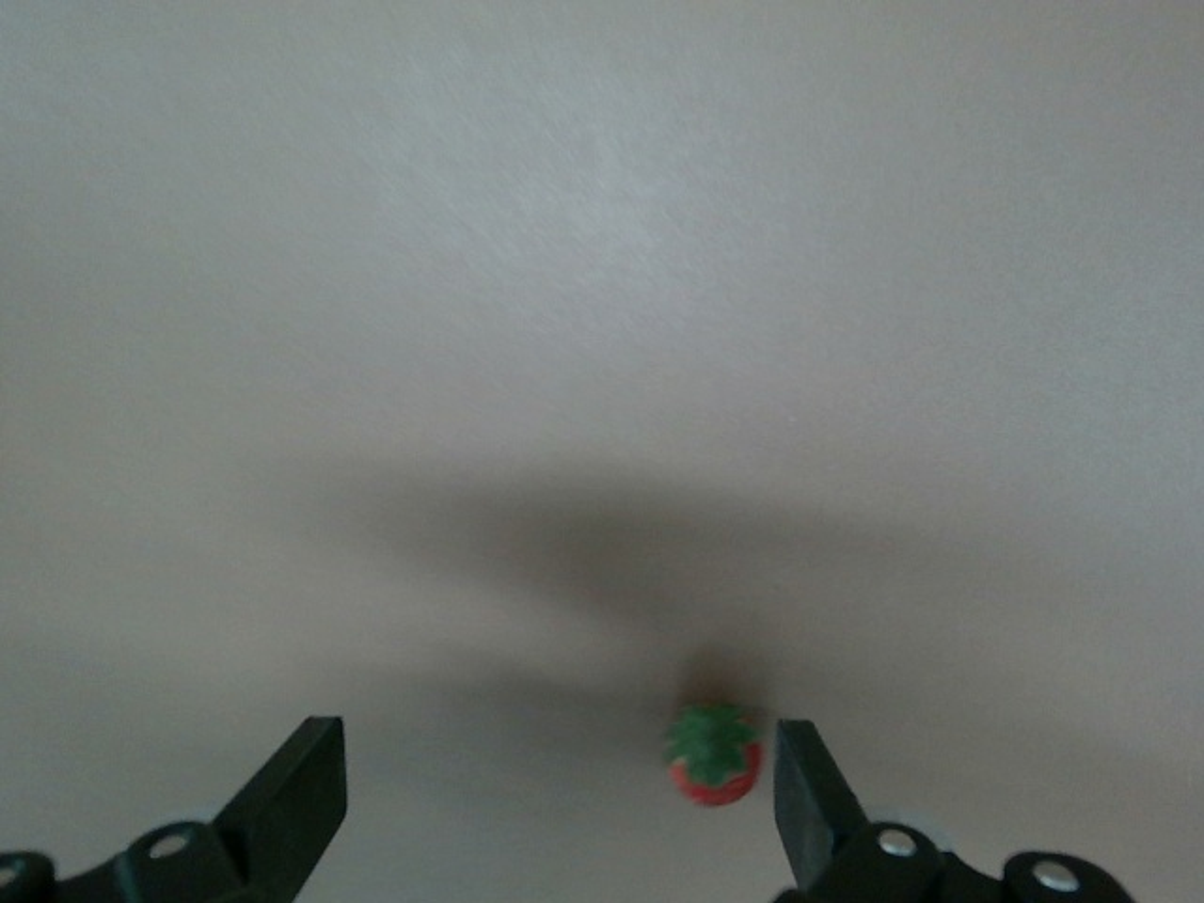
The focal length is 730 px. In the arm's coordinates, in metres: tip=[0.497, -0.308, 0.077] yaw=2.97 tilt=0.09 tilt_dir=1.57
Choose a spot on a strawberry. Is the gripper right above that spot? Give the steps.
Strawberry: pixel (715, 757)
Where the gripper would land: (573, 600)
Offset right in the picture ≈ 0.046 m
Offset up in the picture ≈ -0.050 m
Picture right, in the arm's axes = (cos(yaw), sin(yaw)) = (cos(2.97), sin(2.97)) = (-0.985, 0.171)
Picture up, in the arm's axes = (-sin(yaw), cos(yaw)) = (-0.171, -0.985)
Move = offset right × picture right + offset up × picture up = 0.046 × (-0.985, 0.171) + (-0.050) × (-0.171, -0.985) = (-0.037, 0.057) m
Target = tip + move = (0.497, -0.308) + (-0.037, 0.057) = (0.460, -0.251) m
Length of the move = √((-0.037)² + 0.057²) = 0.068 m
Lined up (within 0.02 m)? 0.068 ≥ 0.02, so no
